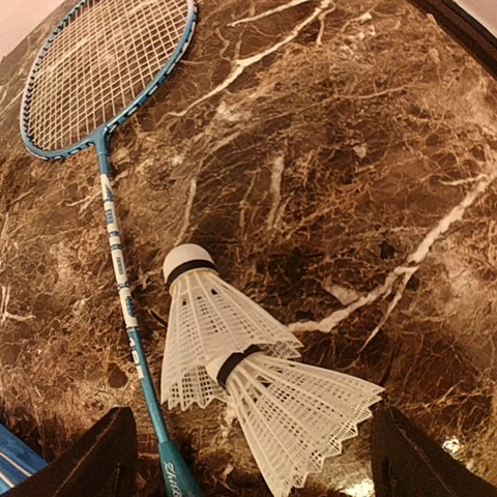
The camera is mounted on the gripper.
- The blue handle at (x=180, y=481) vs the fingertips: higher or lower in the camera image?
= Lower.
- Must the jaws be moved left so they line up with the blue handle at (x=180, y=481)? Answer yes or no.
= Yes.
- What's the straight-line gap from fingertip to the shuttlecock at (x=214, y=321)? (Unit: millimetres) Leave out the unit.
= 63
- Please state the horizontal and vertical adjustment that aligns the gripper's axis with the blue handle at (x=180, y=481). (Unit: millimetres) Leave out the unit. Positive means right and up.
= [-37, -87]
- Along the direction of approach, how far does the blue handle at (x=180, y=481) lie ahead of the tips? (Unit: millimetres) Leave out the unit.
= 25
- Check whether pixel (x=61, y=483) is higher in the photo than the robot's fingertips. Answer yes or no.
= No.
